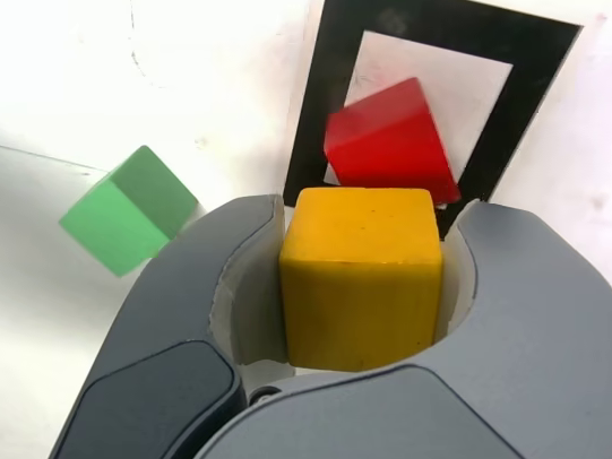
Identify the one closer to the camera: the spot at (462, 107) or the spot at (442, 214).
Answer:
the spot at (462, 107)
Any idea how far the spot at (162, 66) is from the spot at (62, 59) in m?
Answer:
0.047 metres
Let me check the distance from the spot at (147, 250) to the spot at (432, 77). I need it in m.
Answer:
0.145 metres
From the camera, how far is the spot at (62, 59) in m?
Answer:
0.194 metres
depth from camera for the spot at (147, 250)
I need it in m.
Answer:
0.198 metres
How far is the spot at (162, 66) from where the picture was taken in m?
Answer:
0.193 metres
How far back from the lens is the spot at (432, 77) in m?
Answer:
0.188 metres
